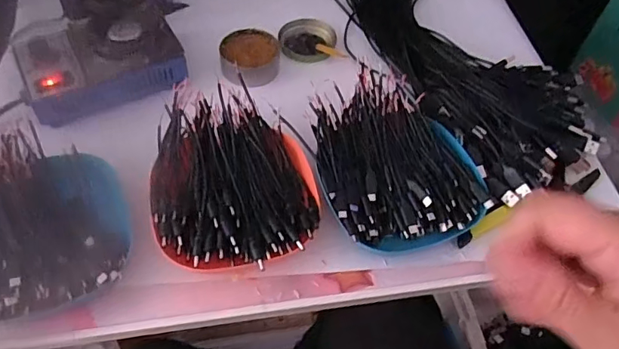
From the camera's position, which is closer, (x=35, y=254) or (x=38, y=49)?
(x=35, y=254)

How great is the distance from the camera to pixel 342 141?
1.518 feet

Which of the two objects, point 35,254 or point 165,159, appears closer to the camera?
point 35,254

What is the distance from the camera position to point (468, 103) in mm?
509

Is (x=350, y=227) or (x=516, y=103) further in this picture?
(x=516, y=103)

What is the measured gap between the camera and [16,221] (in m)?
0.402

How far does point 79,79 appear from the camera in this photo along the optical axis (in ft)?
1.603

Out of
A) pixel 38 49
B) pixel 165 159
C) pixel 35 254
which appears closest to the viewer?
pixel 35 254

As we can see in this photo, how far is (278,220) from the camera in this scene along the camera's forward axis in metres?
0.413

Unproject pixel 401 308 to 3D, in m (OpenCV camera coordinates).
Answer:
(0.078, 0.112, 0.427)

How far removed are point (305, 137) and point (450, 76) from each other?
17.5cm

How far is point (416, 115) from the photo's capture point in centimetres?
48.6

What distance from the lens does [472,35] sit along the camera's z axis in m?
0.603

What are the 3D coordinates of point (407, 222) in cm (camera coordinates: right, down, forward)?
(8.1, 4.0, 41.9)

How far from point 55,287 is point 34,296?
0.017 metres

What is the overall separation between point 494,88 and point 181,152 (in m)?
0.315

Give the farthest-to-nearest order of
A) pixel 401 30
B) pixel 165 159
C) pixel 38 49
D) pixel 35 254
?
1. pixel 401 30
2. pixel 38 49
3. pixel 165 159
4. pixel 35 254

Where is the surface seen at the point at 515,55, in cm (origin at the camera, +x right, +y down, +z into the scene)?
(23.2, -13.4, 57.3)

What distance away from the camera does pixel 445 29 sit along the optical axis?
0.605m

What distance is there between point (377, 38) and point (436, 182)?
8.28 inches

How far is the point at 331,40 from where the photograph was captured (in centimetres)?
59.2

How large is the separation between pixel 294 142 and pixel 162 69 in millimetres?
159

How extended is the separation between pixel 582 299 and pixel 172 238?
0.979ft
